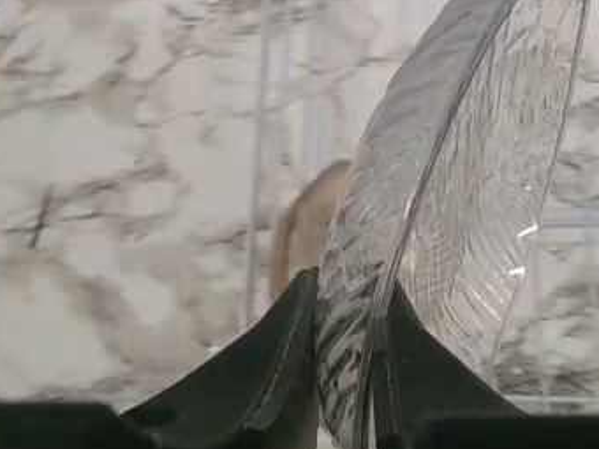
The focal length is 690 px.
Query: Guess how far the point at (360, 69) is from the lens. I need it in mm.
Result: That's 496 mm.
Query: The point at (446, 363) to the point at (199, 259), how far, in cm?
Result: It's about 40.6 cm.
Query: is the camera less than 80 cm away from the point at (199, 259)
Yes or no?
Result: yes
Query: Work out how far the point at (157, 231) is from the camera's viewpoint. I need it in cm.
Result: The camera is 50.1 cm from the point at (157, 231).
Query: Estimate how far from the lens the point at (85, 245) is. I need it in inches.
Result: Close to 20.1 in.
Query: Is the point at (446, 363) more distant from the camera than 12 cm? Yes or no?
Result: no
